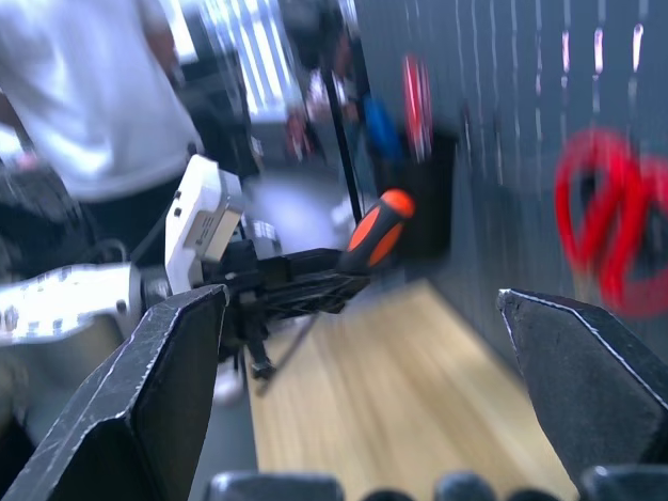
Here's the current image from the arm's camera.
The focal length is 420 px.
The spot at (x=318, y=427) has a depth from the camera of 16.4 in.
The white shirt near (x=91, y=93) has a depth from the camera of 37.2 in.
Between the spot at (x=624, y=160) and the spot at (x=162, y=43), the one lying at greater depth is the spot at (x=162, y=43).
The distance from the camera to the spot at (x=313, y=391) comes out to 18.2 in.
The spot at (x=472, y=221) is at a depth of 17.7 in.
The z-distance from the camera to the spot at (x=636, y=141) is 9.3 in.
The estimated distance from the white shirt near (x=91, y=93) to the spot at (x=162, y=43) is 8.7 in.
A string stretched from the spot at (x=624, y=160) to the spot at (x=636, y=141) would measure 0.5 in.
